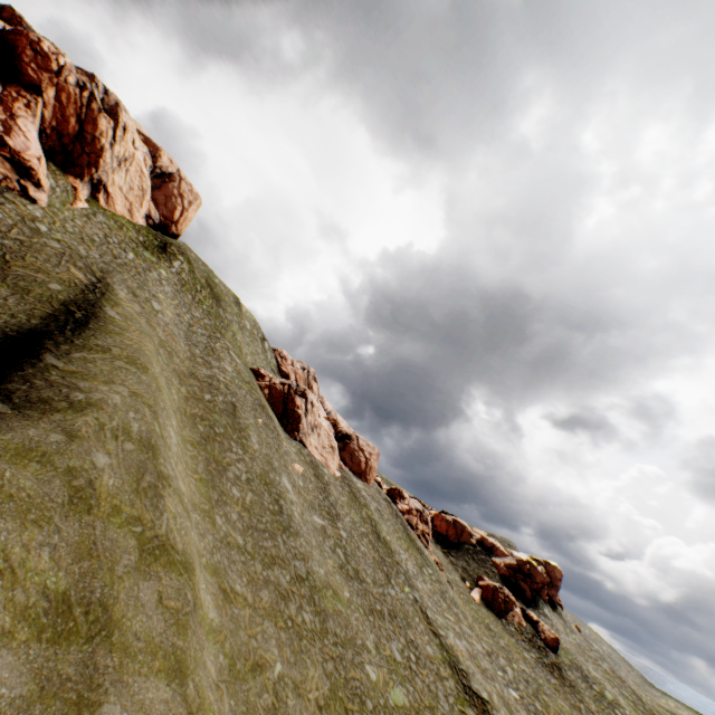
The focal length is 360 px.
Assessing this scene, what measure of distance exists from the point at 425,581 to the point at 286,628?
84.3 feet

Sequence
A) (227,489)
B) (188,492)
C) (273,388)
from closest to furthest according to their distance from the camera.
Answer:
(188,492), (227,489), (273,388)

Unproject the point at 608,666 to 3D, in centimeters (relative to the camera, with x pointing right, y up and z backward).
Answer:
(4453, -5484, -6347)

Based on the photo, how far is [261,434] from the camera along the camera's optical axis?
36031 millimetres

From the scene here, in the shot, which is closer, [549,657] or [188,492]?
[188,492]

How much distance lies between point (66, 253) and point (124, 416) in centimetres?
2146

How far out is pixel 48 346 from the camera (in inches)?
695

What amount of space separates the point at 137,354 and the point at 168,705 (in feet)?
55.6

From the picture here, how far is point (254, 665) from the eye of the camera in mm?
16953

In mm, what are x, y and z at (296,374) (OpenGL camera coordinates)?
(-12316, -3503, -72312)

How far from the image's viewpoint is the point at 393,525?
47500mm

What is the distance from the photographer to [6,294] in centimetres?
2088

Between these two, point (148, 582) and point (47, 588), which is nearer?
point (47, 588)

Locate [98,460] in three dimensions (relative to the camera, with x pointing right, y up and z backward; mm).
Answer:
(-9755, -3898, -13484)

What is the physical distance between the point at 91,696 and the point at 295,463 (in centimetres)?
3102

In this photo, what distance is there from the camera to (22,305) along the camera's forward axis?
68.2 feet

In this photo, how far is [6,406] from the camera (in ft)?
42.1

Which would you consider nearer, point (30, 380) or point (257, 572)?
point (30, 380)

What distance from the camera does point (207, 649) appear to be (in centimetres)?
1448

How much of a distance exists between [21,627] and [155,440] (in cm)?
874

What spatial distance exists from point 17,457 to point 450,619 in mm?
42343

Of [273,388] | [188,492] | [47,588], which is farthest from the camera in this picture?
[273,388]

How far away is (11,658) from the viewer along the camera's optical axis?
27.4ft
